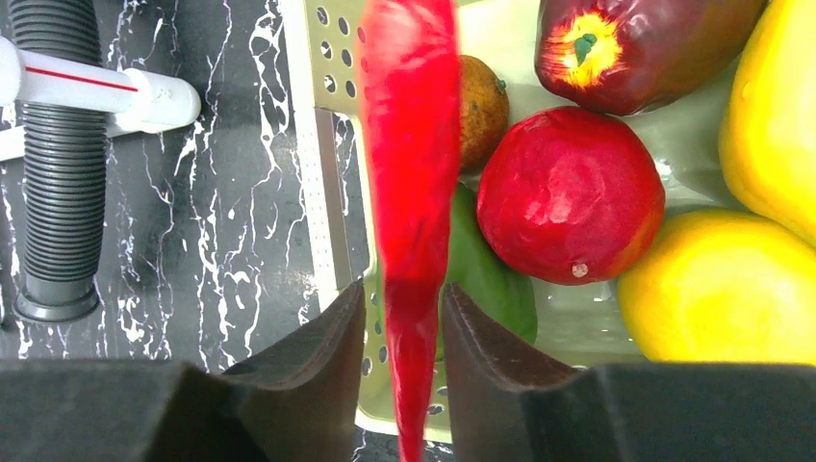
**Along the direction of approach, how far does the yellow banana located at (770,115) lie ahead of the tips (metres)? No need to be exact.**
Looking down the gripper's axis, the fingertips are behind the yellow banana located at (770,115) by 0.02 metres.

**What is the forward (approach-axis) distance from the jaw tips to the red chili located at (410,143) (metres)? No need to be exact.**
Projected onto the approach axis, the distance from the fingertips to the red chili located at (410,143) comes to 0.02 metres.

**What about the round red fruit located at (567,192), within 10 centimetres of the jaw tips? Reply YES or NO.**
YES

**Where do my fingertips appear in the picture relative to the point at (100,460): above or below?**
In the picture, the fingertips are above the point at (100,460).

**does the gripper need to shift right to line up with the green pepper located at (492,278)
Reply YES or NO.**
YES

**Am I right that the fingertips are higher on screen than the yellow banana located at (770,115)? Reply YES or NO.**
NO.

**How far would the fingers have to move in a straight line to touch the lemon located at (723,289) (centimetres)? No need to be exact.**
The gap between the jaw tips and the lemon located at (723,289) is about 12 centimetres.

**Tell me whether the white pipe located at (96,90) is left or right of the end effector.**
To grasp the white pipe located at (96,90), the jaws have to slide left.

